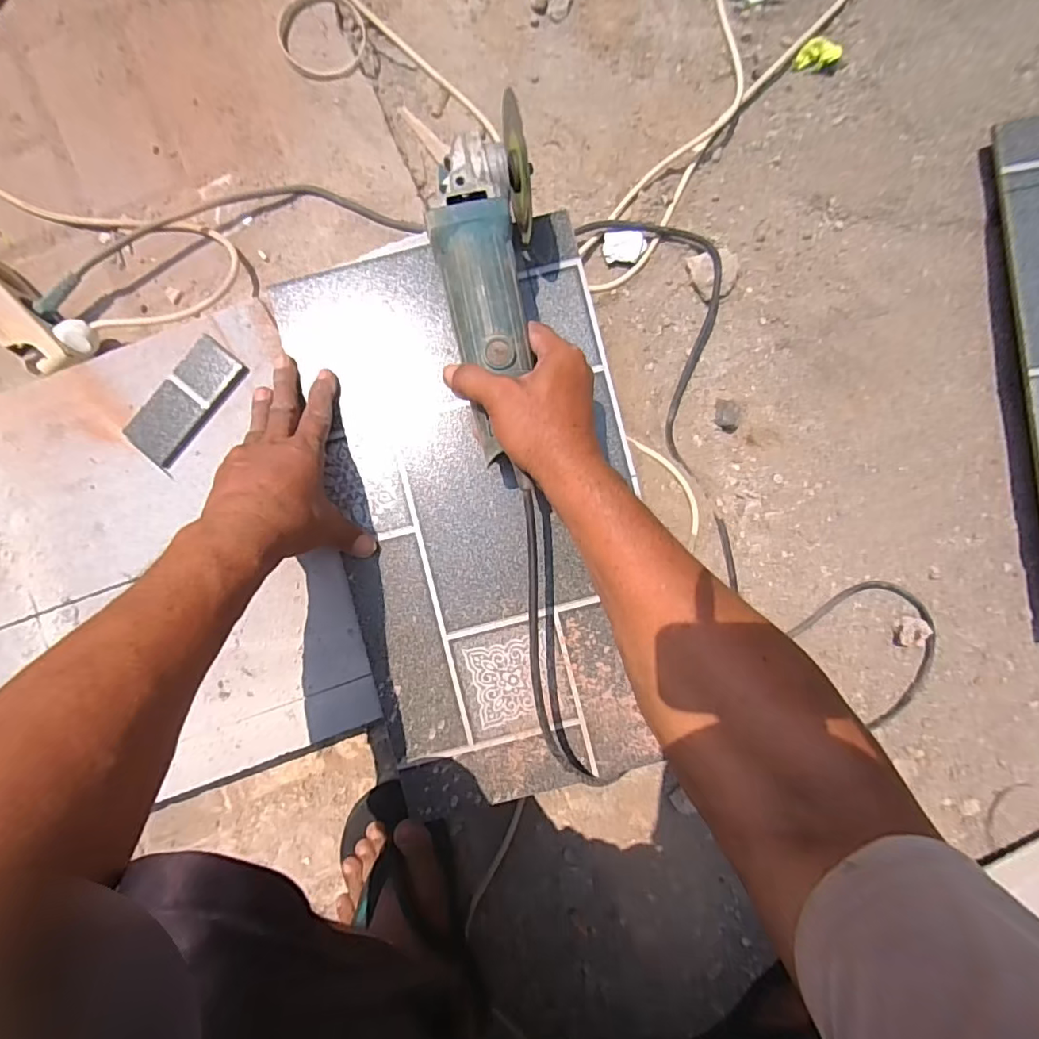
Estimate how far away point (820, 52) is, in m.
0.558
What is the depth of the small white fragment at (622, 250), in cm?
57.3
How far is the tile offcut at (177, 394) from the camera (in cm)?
47.8
